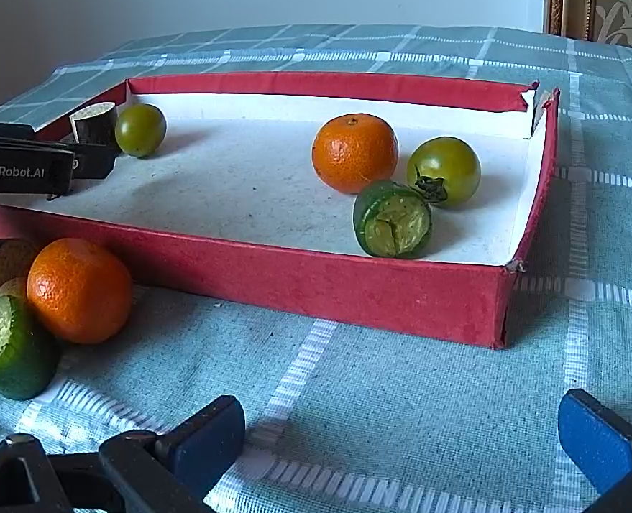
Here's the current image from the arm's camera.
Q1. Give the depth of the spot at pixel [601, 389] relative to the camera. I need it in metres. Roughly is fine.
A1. 0.15 m

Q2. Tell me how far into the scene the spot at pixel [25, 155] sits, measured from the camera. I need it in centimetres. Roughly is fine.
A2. 20 cm

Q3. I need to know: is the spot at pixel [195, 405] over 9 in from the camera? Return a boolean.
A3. false

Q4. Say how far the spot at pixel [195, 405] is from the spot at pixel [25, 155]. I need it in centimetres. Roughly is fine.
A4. 12 cm

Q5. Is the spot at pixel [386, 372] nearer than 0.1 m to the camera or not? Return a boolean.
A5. false

